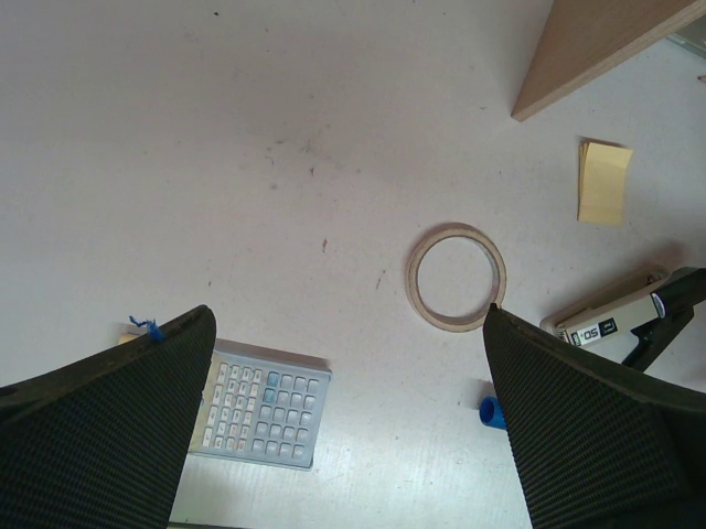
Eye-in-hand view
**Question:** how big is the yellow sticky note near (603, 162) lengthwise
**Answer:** It's about 7.6 cm long.

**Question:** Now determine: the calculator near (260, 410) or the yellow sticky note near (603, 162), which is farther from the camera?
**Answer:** Probably the yellow sticky note.

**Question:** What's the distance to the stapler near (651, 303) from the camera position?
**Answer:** The depth is 37.5 cm.

